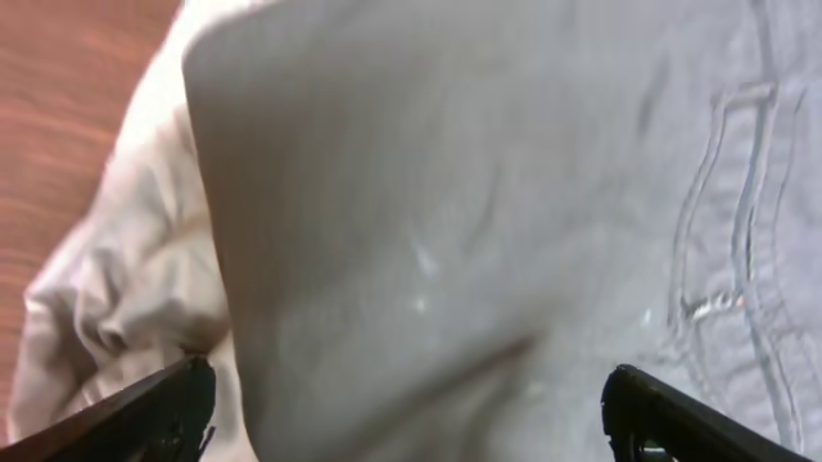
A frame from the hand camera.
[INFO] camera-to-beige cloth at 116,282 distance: 17cm
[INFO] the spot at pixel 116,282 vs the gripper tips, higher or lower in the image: Higher
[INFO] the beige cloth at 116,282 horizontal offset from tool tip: Left by 12cm
